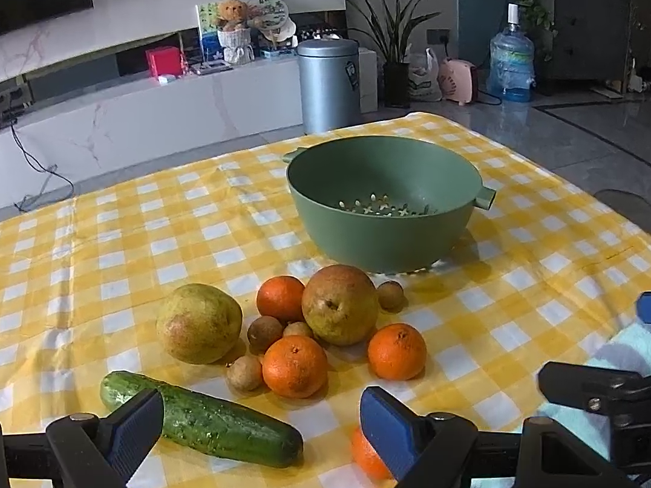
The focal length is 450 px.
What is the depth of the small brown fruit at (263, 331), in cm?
34.3
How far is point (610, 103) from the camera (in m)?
2.231
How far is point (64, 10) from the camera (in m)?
1.438
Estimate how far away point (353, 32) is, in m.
1.996
